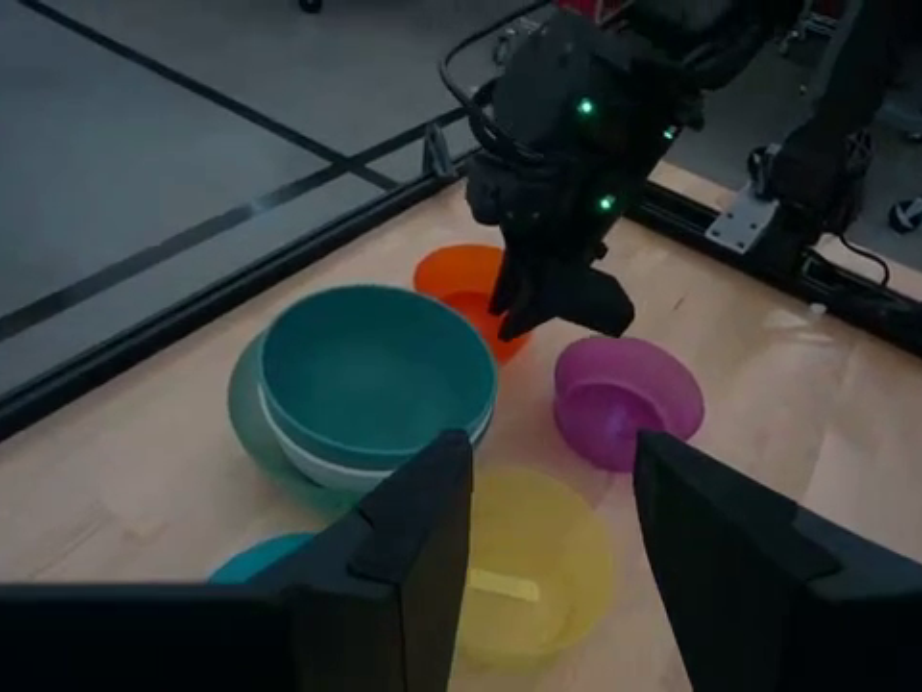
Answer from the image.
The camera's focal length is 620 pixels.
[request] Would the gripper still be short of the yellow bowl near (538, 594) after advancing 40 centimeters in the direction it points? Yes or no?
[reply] No
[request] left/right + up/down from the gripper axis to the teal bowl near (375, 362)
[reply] Go 10.3 centimeters to the left and 10.6 centimeters down.
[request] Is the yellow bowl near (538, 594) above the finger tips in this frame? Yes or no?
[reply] No.
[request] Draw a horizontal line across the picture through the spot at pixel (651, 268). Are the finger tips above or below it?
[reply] In the picture, the finger tips are below the spot at pixel (651, 268).
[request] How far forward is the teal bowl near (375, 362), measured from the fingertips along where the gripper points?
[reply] Roughly 32.5 centimeters.
